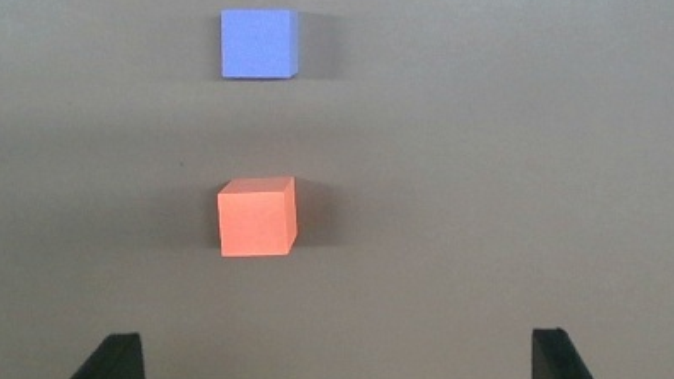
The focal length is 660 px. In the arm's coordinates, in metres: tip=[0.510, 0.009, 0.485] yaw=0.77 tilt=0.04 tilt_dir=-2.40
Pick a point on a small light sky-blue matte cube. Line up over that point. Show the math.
Small light sky-blue matte cube: at (259, 36)
Spot straight below the gripper: (387, 106)
Error right in the image: about -0.111 m
Error up in the image: about 0.070 m
Image right, in the arm's axes = (cos(yaw), sin(yaw)) = (cos(0.77), sin(0.77)) = (0.718, 0.696)
Image up, in the arm's axes = (-sin(yaw), cos(yaw)) = (-0.696, 0.718)
Move = error right * image right + error up * image up = -0.111 * (0.718, 0.696) + 0.070 * (-0.696, 0.718) = (-0.128, -0.027) m
Target = tip + move = (0.510, 0.009) + (-0.128, -0.027) = (0.382, -0.018) m
Distance to move = sqrt((-0.128)^2 + (-0.027)^2) = 0.131 m
Lined up before the move (within 0.02 m)? 0.131 >= 0.02, so no
